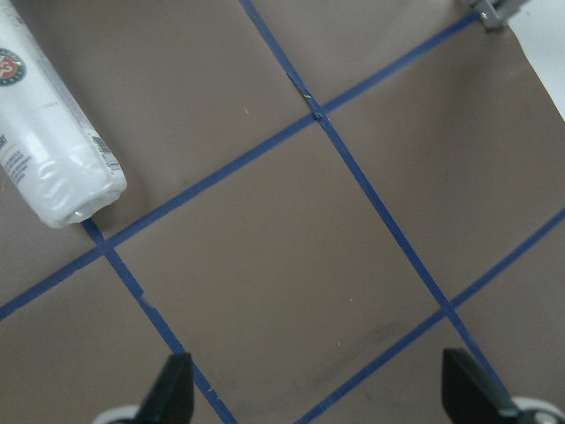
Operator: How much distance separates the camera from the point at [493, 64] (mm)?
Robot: 455 millimetres.
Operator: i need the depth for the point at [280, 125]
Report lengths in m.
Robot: 0.405 metres.
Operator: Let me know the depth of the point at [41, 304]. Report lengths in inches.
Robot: 14.3 inches.
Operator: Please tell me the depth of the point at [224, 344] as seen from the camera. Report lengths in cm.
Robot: 38.6 centimetres.
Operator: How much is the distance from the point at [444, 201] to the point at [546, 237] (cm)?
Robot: 12.8 centimetres.
